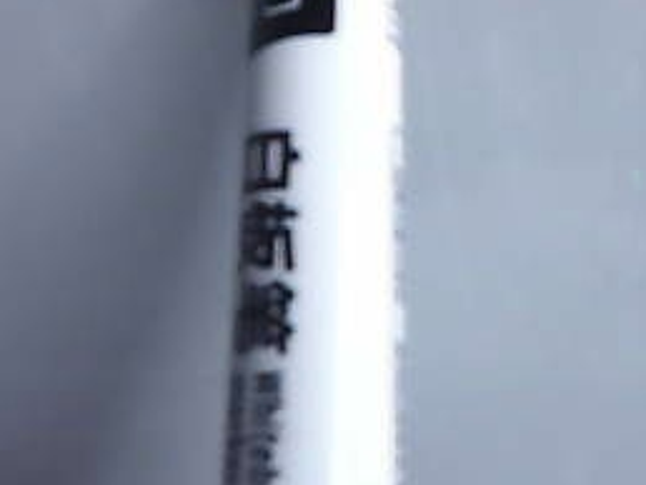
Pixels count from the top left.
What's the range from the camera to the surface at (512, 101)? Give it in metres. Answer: 0.155
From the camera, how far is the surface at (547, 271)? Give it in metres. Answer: 0.165
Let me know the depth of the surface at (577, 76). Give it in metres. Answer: 0.154
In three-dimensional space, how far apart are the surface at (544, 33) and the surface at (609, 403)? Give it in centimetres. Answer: 5.8
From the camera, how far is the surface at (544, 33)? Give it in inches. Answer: 6.0
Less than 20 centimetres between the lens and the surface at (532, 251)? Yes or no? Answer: yes
